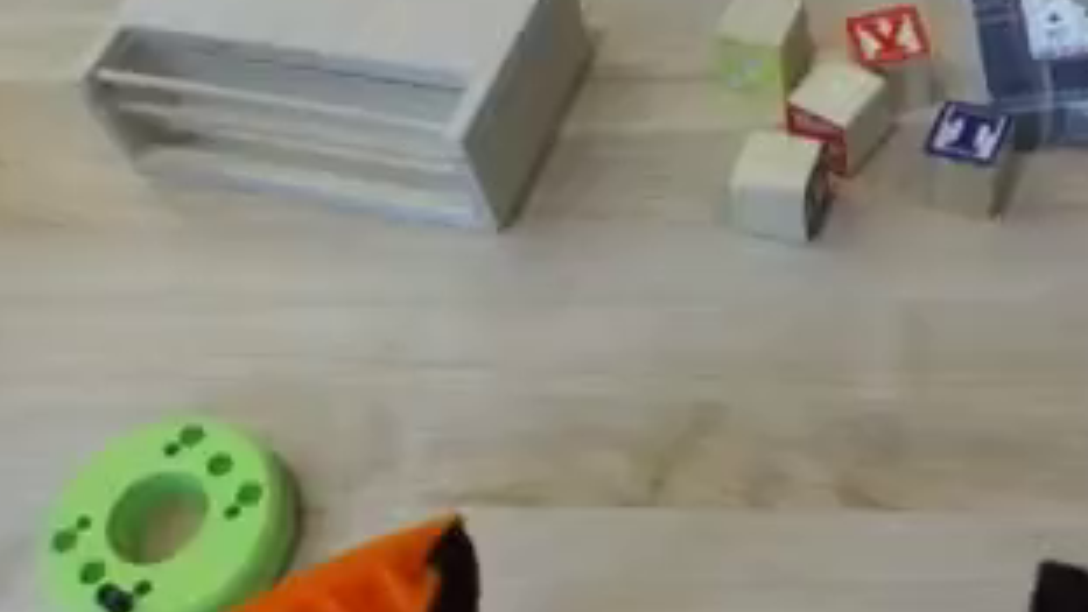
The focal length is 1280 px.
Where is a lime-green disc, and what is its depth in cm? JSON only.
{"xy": [173, 526], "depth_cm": 47.7}
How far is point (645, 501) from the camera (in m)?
0.464
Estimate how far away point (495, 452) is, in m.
0.481
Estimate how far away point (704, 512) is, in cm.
45.9
